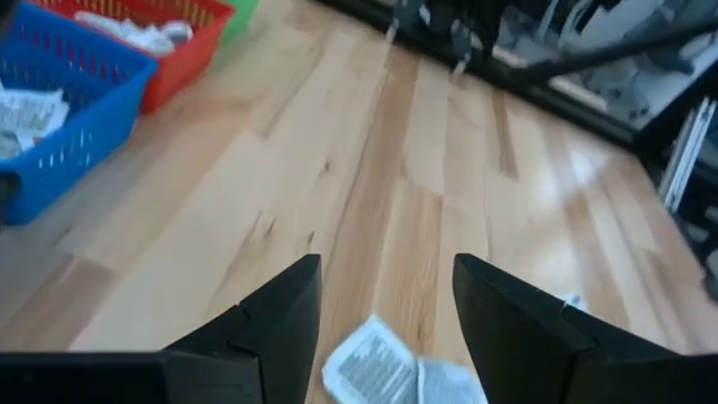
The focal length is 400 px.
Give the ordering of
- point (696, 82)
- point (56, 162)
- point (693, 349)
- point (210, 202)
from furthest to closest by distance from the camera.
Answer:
point (696, 82) > point (693, 349) > point (210, 202) > point (56, 162)

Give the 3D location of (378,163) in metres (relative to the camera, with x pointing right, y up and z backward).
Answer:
(0.017, 0.033, -0.351)

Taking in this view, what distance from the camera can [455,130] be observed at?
447mm

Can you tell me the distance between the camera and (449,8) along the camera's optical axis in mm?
542

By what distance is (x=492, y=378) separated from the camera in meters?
0.08

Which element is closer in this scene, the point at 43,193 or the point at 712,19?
the point at 43,193

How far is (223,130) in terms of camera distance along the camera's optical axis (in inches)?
12.06

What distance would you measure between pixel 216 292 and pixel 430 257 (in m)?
0.15

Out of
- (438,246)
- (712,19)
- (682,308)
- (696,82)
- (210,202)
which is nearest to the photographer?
(210,202)

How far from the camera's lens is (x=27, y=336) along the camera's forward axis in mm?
170

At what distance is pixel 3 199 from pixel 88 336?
6.9cm

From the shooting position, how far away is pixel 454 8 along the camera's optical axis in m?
0.55

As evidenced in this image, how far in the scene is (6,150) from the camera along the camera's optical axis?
21.2cm

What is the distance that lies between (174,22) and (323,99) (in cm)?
14.2

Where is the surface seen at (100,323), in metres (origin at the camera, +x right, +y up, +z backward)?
(-0.122, -0.057, -0.185)

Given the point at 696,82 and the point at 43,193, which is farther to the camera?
the point at 696,82

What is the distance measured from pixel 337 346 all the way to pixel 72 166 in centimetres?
17.3

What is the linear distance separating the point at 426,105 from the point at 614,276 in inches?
10.11

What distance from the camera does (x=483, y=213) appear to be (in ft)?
1.18

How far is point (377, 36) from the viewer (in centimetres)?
54.7

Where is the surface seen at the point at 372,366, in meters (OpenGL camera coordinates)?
(0.007, -0.090, -0.219)

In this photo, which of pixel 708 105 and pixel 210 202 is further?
pixel 708 105

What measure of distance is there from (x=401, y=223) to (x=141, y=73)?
199 mm
